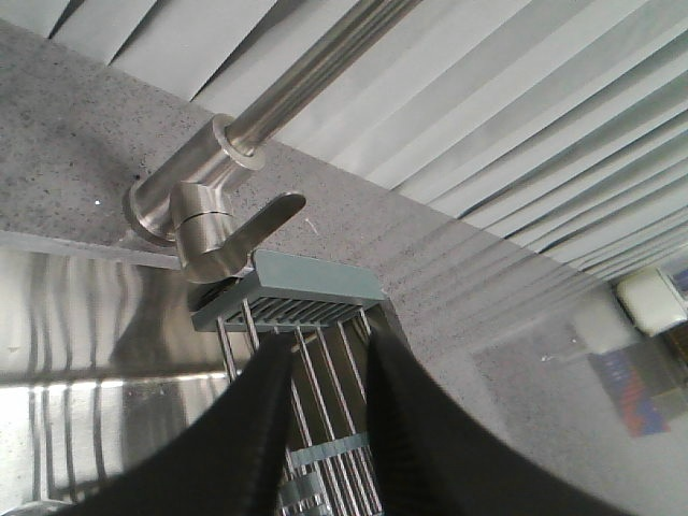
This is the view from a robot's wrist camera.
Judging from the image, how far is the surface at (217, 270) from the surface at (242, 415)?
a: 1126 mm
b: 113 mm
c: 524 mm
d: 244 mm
d
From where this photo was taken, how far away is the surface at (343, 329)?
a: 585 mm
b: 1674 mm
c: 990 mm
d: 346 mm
a
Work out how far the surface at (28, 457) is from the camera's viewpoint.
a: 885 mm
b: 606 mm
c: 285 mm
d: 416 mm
d
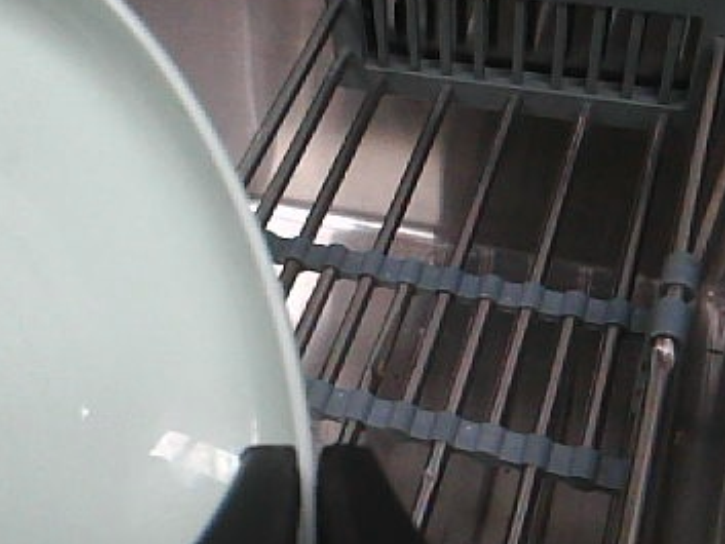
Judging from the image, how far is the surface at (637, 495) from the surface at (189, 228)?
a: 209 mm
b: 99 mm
a
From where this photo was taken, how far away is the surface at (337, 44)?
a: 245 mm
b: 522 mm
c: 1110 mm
b
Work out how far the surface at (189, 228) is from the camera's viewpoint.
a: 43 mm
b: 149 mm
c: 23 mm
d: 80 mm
b
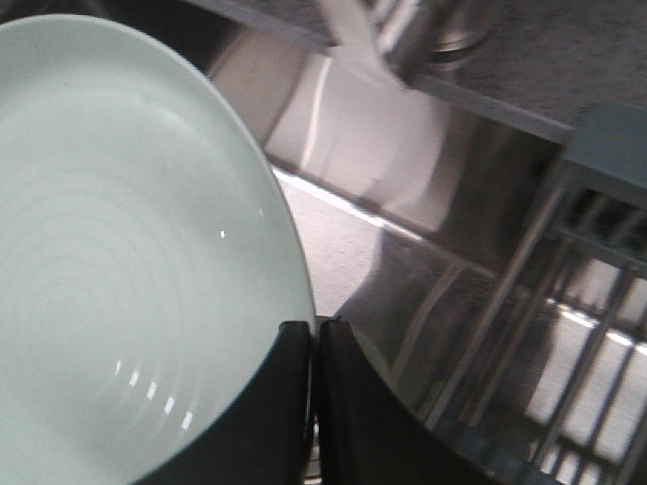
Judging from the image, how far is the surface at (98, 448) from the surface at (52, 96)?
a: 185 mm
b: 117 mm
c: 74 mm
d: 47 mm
b
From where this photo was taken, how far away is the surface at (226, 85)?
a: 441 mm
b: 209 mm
a
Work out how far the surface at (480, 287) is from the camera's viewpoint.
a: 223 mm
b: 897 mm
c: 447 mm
c
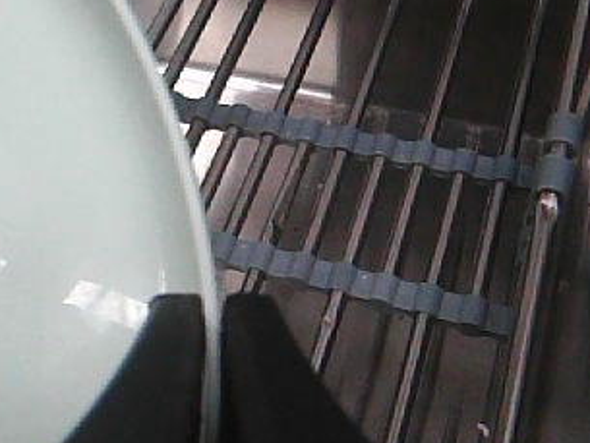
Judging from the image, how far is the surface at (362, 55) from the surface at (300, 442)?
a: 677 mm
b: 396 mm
b
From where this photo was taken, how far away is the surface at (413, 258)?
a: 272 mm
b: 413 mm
b
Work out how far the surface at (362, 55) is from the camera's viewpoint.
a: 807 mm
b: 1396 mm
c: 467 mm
c
